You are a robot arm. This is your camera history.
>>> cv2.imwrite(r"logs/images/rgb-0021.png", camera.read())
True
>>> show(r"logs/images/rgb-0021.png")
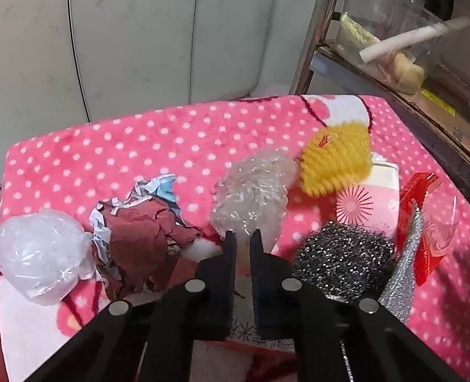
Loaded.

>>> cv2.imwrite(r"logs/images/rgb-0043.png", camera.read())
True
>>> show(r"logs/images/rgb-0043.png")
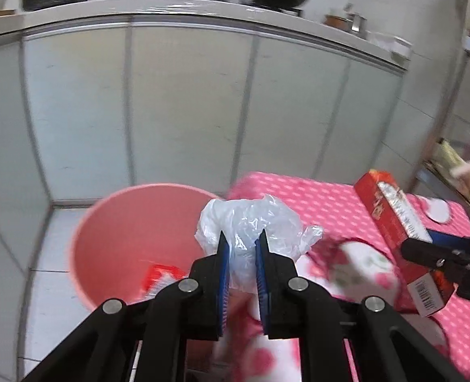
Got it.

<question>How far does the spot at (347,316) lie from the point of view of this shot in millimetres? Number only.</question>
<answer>66</answer>
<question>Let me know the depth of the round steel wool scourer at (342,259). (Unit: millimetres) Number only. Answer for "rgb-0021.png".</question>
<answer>117</answer>
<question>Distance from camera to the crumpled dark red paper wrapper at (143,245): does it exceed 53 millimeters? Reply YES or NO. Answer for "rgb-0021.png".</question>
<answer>YES</answer>
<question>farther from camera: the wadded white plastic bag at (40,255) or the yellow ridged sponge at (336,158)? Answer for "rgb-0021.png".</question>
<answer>yellow ridged sponge</answer>
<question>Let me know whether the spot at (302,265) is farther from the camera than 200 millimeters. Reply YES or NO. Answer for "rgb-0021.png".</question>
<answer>NO</answer>
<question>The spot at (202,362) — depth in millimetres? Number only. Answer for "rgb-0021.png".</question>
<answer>121</answer>
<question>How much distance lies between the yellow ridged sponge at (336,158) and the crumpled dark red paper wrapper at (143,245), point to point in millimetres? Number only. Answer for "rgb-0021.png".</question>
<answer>133</answer>
